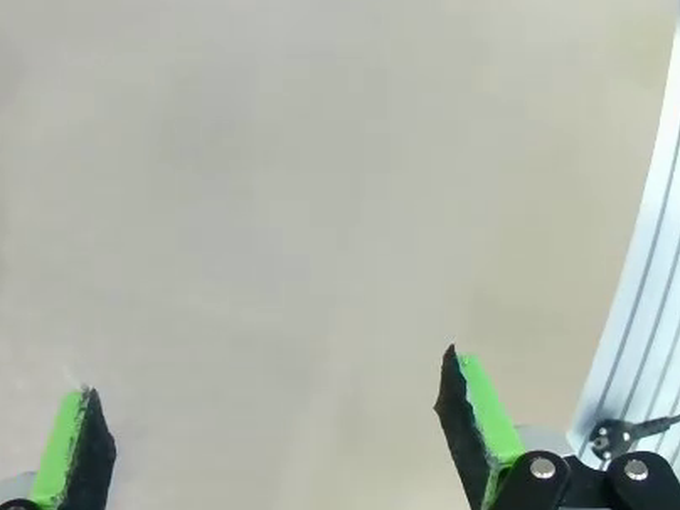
From the camera's point of view, which is nearer: pixel (595, 372) or pixel (357, 54)?
Pixel (357, 54)
What's the depth of pixel (613, 93) in this frame?
27.7 centimetres
Distance, pixel (595, 372) to pixel (357, 54)?
33.6 centimetres
Please tell me the depth of pixel (219, 260) as seen from the camera.
25.3 centimetres
depth from camera for pixel (520, 270)
28.0 centimetres
What is the depth value of pixel (68, 17)?
22.5 centimetres
From where this photo was taken, how far away is pixel (369, 27)?
25.0 centimetres
